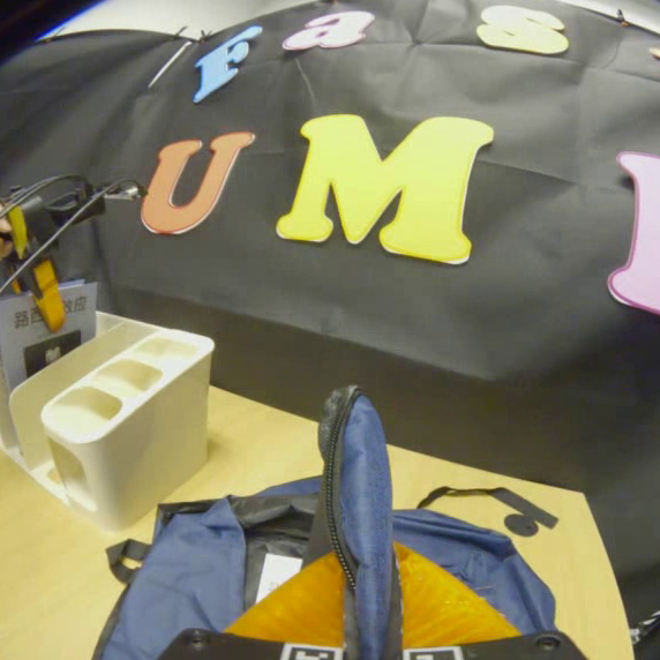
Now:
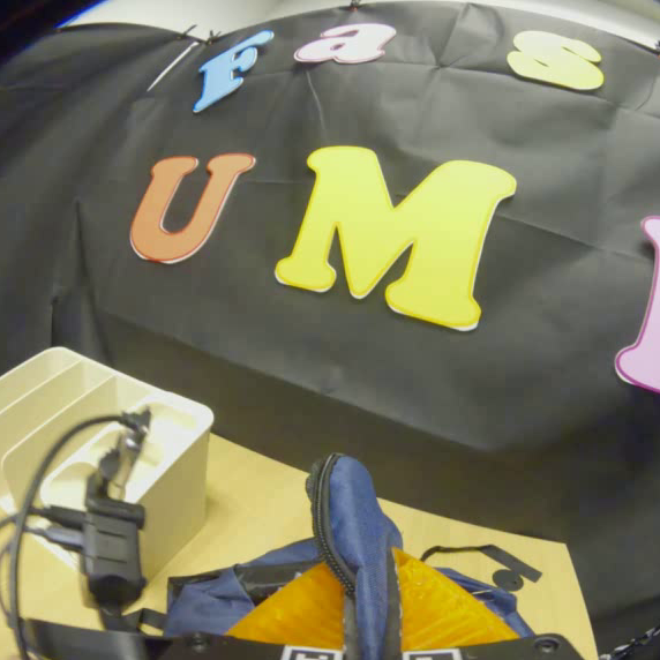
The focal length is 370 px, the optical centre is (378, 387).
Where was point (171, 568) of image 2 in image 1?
[166, 499]
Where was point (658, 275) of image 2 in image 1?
[639, 202]
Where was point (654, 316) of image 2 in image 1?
[642, 240]
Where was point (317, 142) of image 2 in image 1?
[309, 115]
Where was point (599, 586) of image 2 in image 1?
[623, 540]
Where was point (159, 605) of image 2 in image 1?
[146, 535]
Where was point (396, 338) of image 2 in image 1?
[392, 276]
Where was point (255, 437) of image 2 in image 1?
[263, 388]
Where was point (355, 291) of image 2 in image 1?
[351, 237]
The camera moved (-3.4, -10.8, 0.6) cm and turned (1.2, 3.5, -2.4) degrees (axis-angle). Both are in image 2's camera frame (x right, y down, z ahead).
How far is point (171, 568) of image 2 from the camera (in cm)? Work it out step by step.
Same point in image 1: (166, 499)
Lens distortion: too large to triangulate
Depth by eye ~ 37.8 cm
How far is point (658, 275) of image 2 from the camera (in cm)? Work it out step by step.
Same point in image 1: (639, 202)
Lens distortion: too large to triangulate
Depth by eye ~ 43.5 cm
